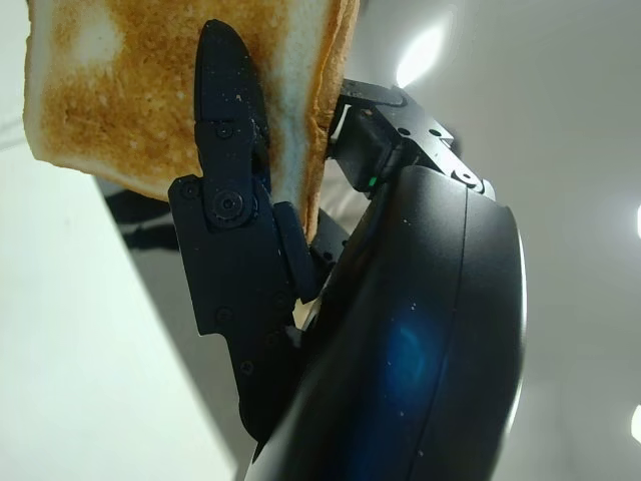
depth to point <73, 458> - 31.0 centimetres
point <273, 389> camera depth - 7.1 centimetres
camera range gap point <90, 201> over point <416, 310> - 36.8 centimetres
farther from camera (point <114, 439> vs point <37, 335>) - Point <114, 439>
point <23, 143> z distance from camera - 35.0 centimetres
